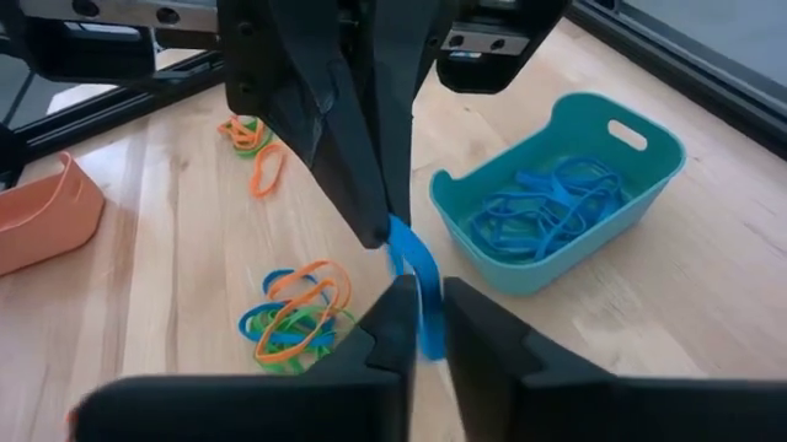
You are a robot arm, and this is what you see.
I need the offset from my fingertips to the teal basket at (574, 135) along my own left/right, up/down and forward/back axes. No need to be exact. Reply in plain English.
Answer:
13 centimeters to the right, 1 centimeter up and 23 centimeters forward in the hand's frame.
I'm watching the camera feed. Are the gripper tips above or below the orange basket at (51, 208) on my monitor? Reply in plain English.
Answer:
The gripper tips appear below the orange basket at (51, 208) in the frame.
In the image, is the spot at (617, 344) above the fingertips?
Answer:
No.
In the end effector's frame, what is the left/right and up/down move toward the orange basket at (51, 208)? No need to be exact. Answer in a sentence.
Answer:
Move the gripper 34 centimeters to the left and 6 centimeters down.
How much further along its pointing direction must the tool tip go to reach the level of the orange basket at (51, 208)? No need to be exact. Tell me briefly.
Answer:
Approx. 27 centimeters.
